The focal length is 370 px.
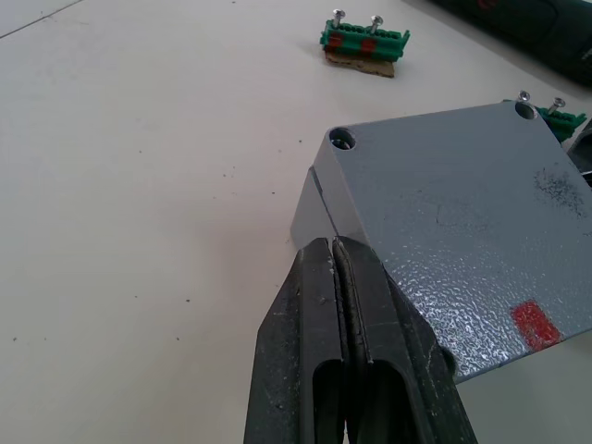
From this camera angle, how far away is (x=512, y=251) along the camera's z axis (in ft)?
0.32

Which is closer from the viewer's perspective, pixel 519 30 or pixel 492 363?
pixel 492 363

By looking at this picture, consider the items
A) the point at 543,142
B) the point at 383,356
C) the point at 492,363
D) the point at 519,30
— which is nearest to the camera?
the point at 383,356

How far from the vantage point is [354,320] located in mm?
66

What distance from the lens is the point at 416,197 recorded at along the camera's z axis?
99mm

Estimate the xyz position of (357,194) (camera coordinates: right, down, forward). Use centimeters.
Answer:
(1.6, -0.7, 9.5)

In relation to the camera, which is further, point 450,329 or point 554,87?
point 554,87

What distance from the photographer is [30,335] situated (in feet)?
0.36

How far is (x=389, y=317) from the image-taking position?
6.6 cm

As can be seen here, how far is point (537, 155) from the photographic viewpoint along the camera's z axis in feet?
0.37

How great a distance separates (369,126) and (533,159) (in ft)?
0.18

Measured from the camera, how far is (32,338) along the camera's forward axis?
0.11m

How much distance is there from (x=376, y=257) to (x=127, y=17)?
0.18 m

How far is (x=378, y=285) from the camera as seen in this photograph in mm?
77

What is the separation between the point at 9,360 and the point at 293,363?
0.10 metres

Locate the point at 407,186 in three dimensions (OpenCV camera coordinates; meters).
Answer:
(0.030, -0.010, 0.099)

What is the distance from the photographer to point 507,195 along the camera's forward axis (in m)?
0.10

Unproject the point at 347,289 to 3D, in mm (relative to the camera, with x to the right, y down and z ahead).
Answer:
(11, 14, 77)

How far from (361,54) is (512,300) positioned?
15.8cm

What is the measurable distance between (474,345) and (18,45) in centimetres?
21.3

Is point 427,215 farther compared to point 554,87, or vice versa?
point 554,87

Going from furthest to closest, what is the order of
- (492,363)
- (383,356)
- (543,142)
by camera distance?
(543,142) → (492,363) → (383,356)

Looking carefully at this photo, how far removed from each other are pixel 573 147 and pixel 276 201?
0.16 meters
